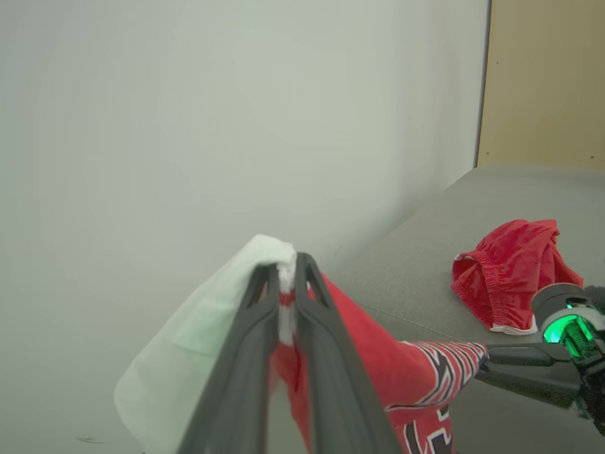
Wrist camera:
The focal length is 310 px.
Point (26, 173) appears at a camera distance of 46.9 centimetres.
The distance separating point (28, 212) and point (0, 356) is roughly 26.1 centimetres.
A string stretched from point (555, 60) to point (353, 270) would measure 150.4 centimetres.
